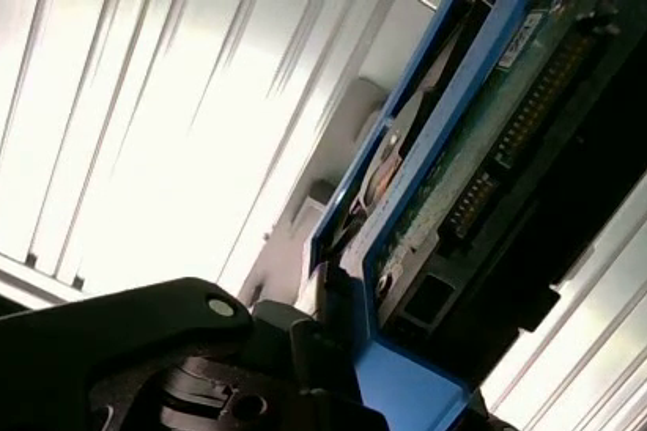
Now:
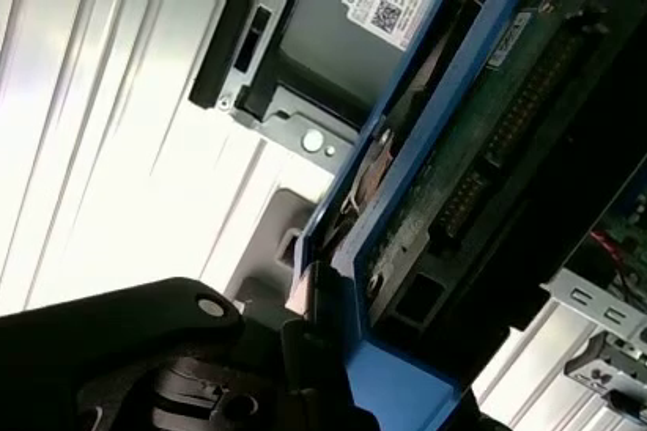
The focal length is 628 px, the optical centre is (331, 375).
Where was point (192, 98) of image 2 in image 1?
out of view
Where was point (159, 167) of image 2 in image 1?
[227, 55]
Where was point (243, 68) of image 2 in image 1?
out of view
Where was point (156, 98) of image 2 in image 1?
out of view
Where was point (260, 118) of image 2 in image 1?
out of view
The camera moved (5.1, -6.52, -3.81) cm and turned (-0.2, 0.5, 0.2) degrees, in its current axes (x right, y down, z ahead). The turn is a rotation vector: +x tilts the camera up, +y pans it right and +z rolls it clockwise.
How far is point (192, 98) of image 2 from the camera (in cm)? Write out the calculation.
In image 1: out of view, so can't triangulate
Estimated depth ≈ 26.9 cm
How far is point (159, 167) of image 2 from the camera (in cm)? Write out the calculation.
In image 1: (227, 55)
Lens distortion: small
With the camera's turn undone = (227, 55) rotated by (0.2, -0.5, -0.2) degrees = (220, 52)
Shift in y = 52 - 167 = -115 px
Pixels from centre = 52 - 375 = -323 px
Depth = (focal length × move down - pixels from centre × move ahead) / shift = (628 × (-6.52) - (-323) × (-3.81)) / (-115) = (-4094.56 - 1230.63) / (-115) = -5325.19 / (-115) = 46.3 cm
